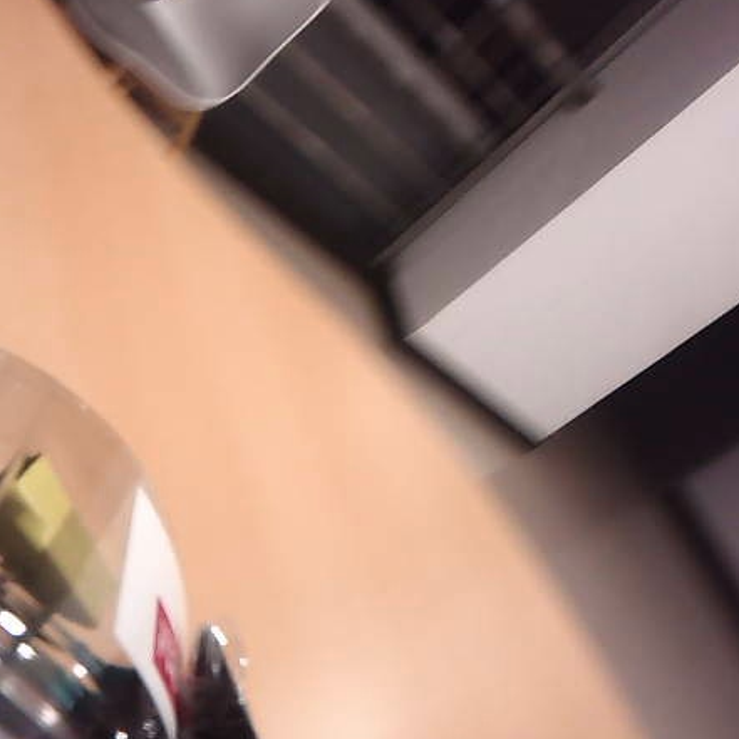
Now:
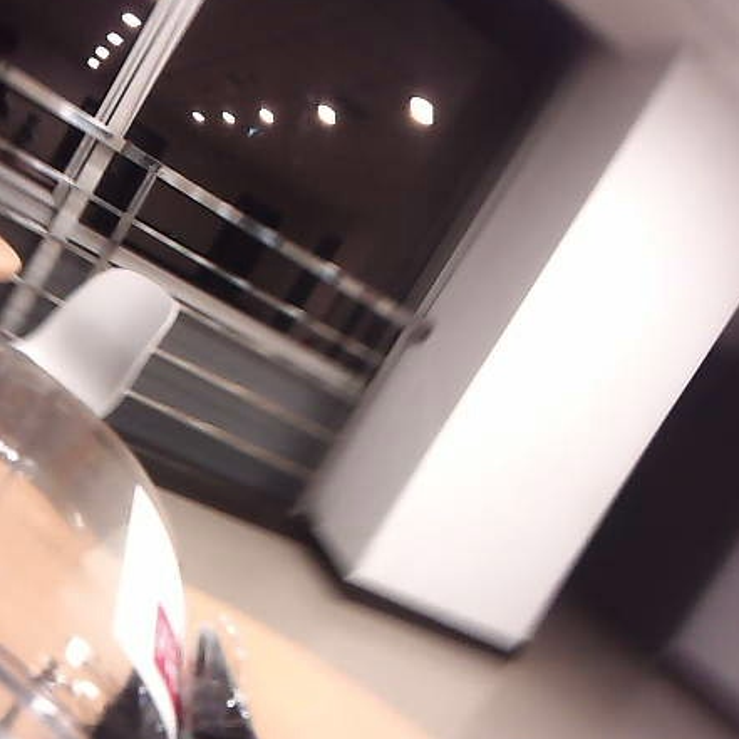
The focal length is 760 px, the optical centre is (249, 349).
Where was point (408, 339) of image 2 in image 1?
[561, 102]
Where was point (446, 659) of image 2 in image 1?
[475, 425]
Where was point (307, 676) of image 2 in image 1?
[398, 400]
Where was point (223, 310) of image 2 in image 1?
[373, 13]
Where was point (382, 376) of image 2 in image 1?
[520, 136]
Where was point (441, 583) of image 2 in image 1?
[497, 360]
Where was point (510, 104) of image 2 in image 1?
out of view
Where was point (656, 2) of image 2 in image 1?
out of view
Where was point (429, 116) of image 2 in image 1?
out of view
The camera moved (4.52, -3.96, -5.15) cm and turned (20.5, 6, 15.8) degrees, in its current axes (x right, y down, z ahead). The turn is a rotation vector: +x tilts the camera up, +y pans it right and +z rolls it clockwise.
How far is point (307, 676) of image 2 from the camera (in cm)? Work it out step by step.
Match in image 1: (398, 400)
Lens distortion: small
With the camera's turn undone = (398, 400) rotated by (-20.5, -6, -15.8) degrees = (374, 649)
Disparity in x = 374 - 307 = 67 px
Pixels from centre = 374 - 249 = 125 px
Depth = (focal length * move right - pixels from centre * move ahead) / disparity = (760 * 4.52 - 125 * (-5.15)) / 67 = (3435.2 - (-643.75)) / 67 = 4078.95 / 67 = 60.9 cm
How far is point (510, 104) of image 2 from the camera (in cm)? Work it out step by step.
Match in image 1: out of view, so can't triangulate
Depth ≈ 326.3 cm
